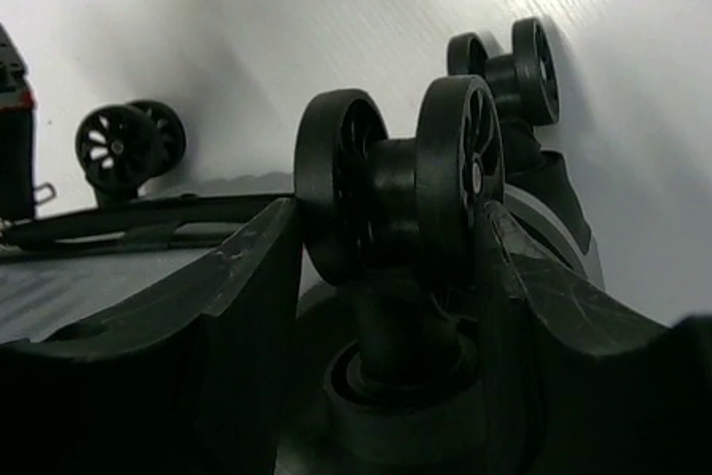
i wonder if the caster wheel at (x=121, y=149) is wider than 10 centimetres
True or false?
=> False.
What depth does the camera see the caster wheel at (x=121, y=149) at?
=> Approximately 0.384 metres.
